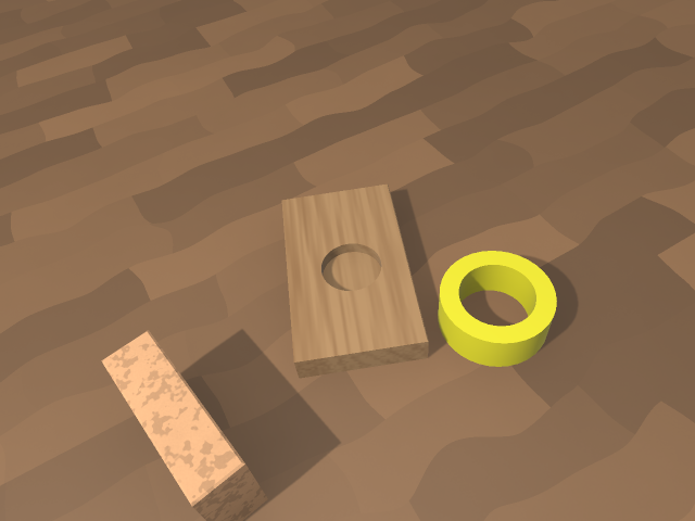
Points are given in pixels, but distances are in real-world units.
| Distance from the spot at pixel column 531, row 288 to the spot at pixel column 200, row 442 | 14.7 cm |
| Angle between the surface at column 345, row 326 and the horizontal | 0° |
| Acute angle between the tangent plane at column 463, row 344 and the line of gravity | 0° |
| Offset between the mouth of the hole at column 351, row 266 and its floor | 0.6 cm |
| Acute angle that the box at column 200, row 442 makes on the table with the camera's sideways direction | 50° |
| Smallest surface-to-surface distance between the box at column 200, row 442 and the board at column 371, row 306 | 3.9 cm |
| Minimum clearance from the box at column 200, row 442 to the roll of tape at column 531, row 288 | 9.7 cm |
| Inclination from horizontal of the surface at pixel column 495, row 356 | 90° |
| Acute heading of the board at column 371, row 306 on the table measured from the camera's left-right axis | 83° |
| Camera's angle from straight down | 40° |
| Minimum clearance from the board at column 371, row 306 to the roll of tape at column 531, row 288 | 0.8 cm |
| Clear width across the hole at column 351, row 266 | 2.8 cm |
